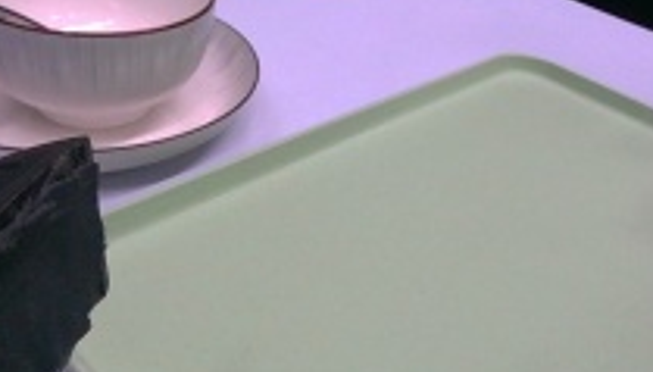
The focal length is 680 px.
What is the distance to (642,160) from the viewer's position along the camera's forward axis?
0.394 metres

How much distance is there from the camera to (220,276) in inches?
10.75

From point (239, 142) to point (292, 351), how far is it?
0.141m

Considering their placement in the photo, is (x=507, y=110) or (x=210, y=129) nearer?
(x=210, y=129)

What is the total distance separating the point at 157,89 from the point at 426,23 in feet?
0.947

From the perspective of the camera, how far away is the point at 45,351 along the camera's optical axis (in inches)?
3.11

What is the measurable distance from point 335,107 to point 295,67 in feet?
0.180

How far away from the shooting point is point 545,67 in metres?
0.472

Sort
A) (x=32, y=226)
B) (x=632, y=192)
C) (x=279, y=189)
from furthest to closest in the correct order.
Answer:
(x=632, y=192)
(x=279, y=189)
(x=32, y=226)

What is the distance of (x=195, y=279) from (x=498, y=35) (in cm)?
36.8

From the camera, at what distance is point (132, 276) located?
267mm

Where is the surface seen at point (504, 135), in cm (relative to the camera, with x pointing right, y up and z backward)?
(10.7, 3.0, -39.8)

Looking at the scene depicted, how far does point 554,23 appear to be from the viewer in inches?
22.97

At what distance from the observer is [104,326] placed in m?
0.245

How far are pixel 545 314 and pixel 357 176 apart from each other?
4.48 inches

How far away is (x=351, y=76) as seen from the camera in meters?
0.441

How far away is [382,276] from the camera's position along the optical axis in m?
0.285

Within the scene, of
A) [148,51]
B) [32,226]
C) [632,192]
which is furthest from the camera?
[632,192]

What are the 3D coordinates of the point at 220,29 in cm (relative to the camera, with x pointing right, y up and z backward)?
(-6.2, 9.3, -40.2)

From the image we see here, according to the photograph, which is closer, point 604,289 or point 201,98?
point 604,289

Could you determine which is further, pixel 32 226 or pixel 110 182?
pixel 110 182

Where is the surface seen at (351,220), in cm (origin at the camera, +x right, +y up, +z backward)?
(1.2, -1.5, -31.2)

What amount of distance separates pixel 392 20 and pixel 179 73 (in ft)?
0.842
